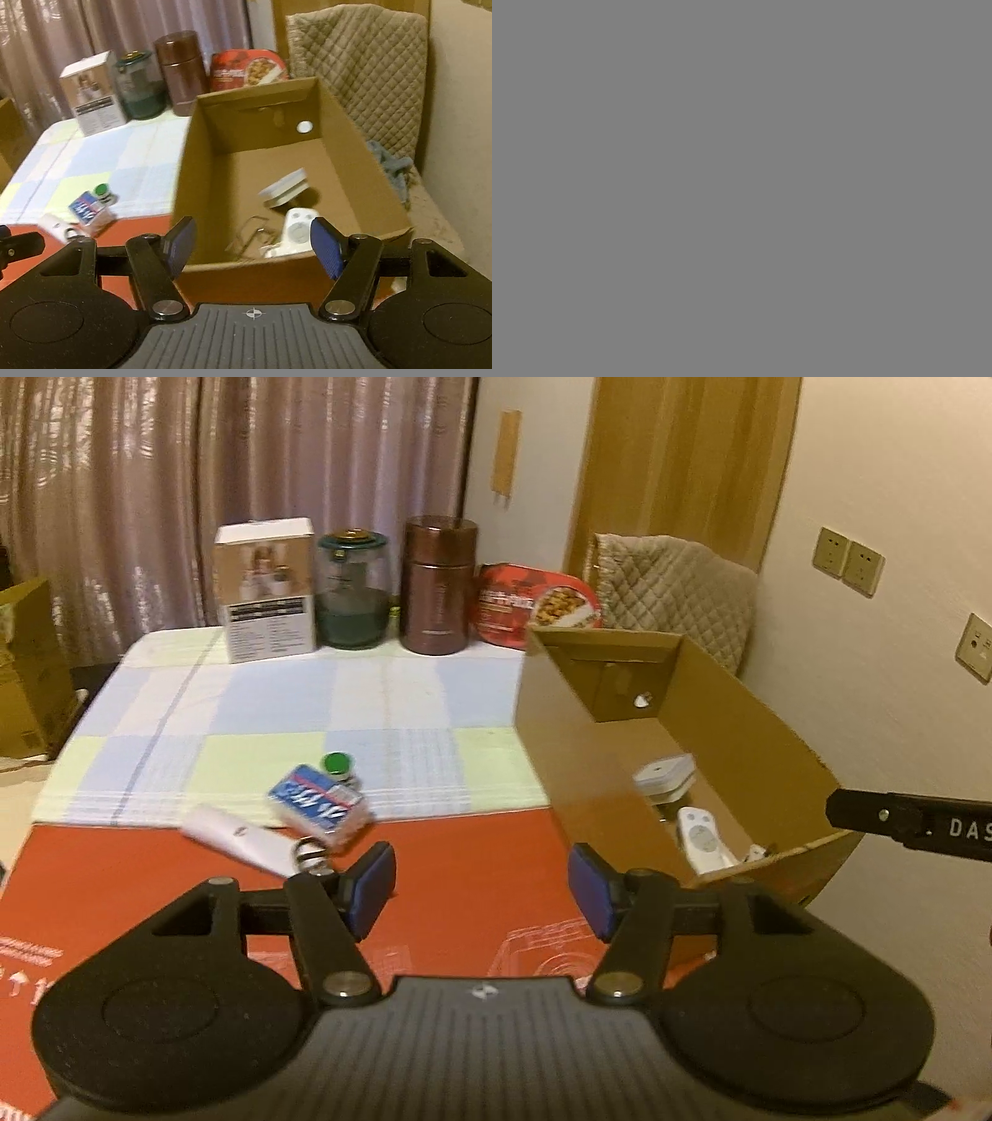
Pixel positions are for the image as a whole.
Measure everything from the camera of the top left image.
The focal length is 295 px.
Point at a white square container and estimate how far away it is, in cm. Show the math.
Pixel: (286, 190)
Opposite edges: (263, 203), (306, 177)
Apparent span = √((306 − 263)² + (203 − 177)²) = 50 px
Real span ≈ 7.3 cm
Distance = focal length × real span / apparent span = 295 × 7.3 / 50 = 43.1 cm
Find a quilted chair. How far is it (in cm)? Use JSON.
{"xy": [364, 57], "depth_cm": 72.9}
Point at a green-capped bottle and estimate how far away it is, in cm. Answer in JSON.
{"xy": [102, 190], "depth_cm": 47.9}
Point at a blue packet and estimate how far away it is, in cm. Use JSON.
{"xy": [87, 207], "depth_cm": 44.8}
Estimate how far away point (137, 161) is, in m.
0.588
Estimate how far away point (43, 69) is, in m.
1.450
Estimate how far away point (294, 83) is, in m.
0.483
